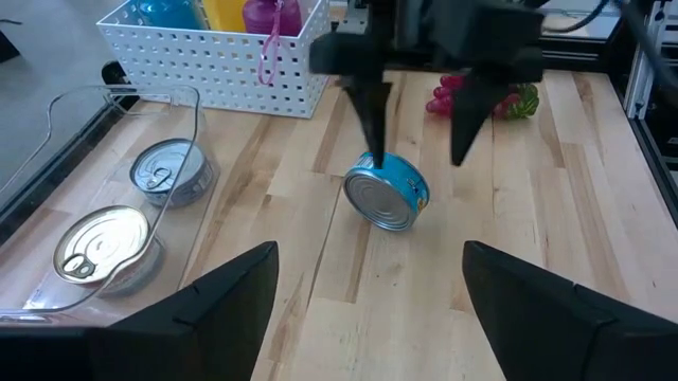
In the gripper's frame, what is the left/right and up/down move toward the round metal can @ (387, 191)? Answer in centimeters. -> 3.1 right, 5.1 down
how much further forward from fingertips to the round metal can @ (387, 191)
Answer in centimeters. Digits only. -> 20.5
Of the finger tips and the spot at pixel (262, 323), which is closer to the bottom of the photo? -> the spot at pixel (262, 323)
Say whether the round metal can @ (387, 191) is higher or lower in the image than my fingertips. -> higher
